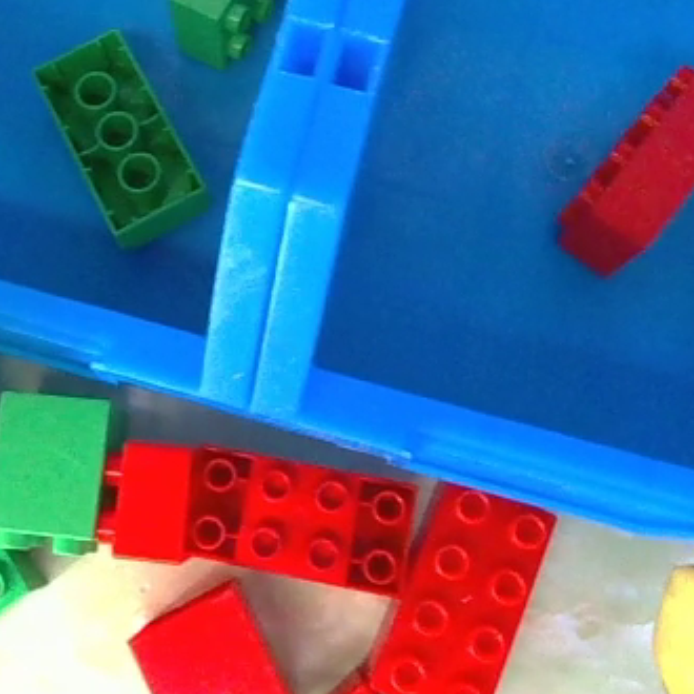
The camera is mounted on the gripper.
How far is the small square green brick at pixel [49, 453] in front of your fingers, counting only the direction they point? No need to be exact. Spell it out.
One hundred twenty millimetres
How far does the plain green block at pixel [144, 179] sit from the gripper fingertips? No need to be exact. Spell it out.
One hundred eighty-six millimetres
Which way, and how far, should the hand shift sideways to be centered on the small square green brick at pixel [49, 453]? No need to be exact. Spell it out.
Fifty-two millimetres left
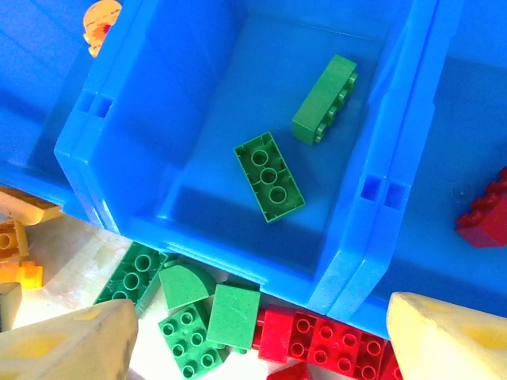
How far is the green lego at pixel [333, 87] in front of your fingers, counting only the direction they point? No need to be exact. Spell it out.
One hundred seventy-three millimetres
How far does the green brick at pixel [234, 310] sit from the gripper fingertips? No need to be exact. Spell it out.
One hundred twenty-nine millimetres
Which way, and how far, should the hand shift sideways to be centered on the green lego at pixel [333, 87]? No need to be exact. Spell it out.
Fifty-seven millimetres right
